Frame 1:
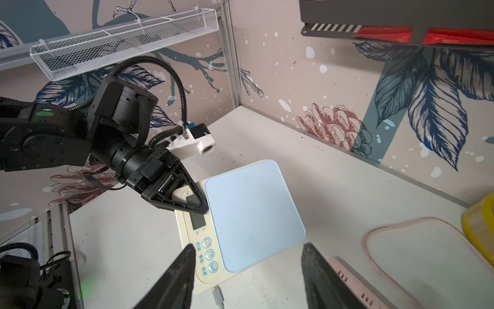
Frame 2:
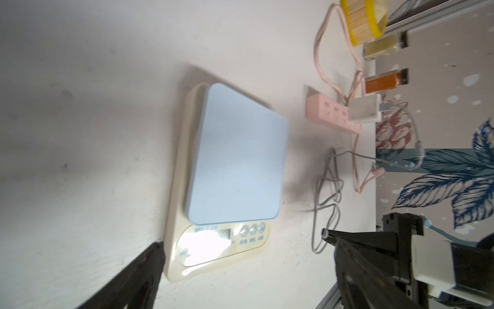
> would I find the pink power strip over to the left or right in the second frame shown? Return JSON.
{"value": "right"}
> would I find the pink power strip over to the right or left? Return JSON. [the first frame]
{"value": "right"}
